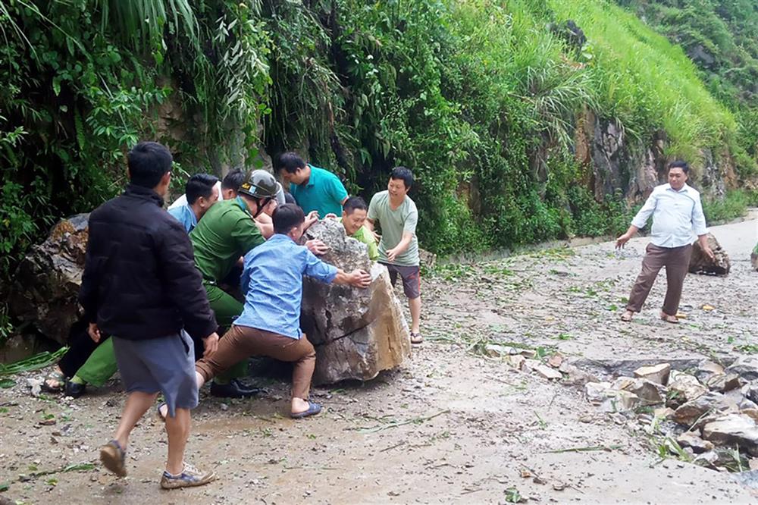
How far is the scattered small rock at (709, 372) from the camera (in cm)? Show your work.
Edges: (694, 373), (724, 373)
Physical size ~ 25.9 cm
Apparent size = 724 - 694 = 30 px
Focal length ~ 720 px
Depth = focal length * physical size / apparent size = 720 * 25.9 / 30 = 621.6 cm
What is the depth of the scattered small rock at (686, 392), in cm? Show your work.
Edges: (667, 390), (707, 390)
Physical size ~ 30.7 cm
Apparent size = 707 - 667 = 40 px
Depth = focal length * physical size / apparent size = 720 * 30.7 / 40 = 552.6 cm
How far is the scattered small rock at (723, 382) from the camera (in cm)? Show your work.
Edges: (706, 385), (740, 381)
Physical size ~ 27.6 cm
Apparent size = sqrt((740 - 706)**2 + (385 - 381)**2) = 34 px
Depth = focal length * physical size / apparent size = 720 * 27.6 / 34 = 584.5 cm
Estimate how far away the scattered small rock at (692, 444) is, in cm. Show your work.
Edges: (678, 435), (710, 450)
Physical size ~ 22.1 cm
Apparent size = sqrt((710 - 678)**2 + (450 - 435)**2) = 35 px
Depth = focal length * physical size / apparent size = 720 * 22.1 / 35 = 454.6 cm
